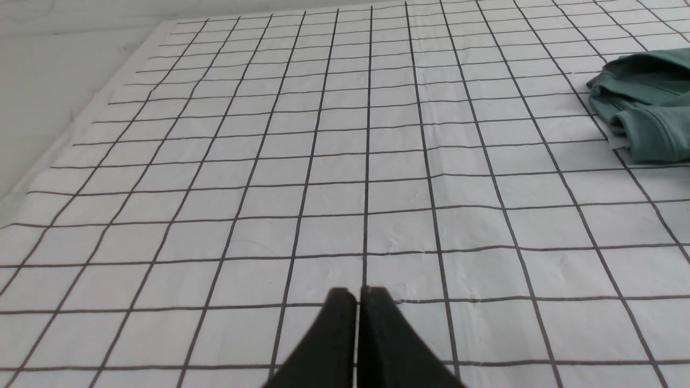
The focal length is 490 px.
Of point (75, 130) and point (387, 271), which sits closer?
point (387, 271)

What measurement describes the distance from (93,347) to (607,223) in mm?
316

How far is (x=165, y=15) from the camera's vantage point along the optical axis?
72.8 cm

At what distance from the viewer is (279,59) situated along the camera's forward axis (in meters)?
0.563

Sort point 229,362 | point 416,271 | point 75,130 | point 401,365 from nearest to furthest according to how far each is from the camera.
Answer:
point 401,365
point 229,362
point 416,271
point 75,130

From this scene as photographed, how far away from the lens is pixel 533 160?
14.60 inches

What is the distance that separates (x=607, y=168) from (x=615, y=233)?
0.069 metres

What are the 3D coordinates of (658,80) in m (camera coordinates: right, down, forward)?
(0.263, -0.102, 0.413)

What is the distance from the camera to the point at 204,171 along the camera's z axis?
39.8cm

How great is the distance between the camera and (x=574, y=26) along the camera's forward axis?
553mm

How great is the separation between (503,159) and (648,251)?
0.120 m

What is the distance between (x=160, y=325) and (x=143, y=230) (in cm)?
9.2

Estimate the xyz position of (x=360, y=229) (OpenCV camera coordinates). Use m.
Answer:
(0.009, 0.020, 0.327)

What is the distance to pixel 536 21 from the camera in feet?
1.879

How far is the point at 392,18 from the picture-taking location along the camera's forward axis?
63.1 cm

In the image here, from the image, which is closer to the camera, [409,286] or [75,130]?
[409,286]

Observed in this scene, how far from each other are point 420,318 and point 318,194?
131 millimetres

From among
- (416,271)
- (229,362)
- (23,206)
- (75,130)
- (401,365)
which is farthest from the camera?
(75,130)

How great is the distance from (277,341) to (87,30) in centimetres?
65.7

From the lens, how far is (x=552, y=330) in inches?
10.11

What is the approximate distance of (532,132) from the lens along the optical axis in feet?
1.309

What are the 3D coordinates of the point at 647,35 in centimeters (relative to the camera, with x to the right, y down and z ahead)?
(31.6, -17.3, 51.5)

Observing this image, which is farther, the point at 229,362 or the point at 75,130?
the point at 75,130
